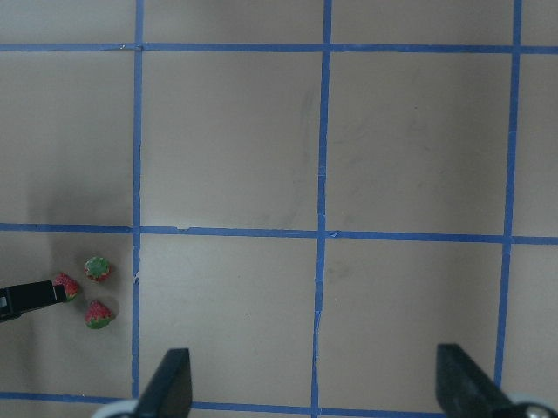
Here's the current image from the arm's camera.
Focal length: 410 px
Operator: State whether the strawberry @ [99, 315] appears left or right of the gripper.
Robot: left
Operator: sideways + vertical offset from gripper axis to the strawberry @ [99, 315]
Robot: left 24.9 cm, then down 11.6 cm
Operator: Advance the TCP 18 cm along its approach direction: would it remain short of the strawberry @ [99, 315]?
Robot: yes
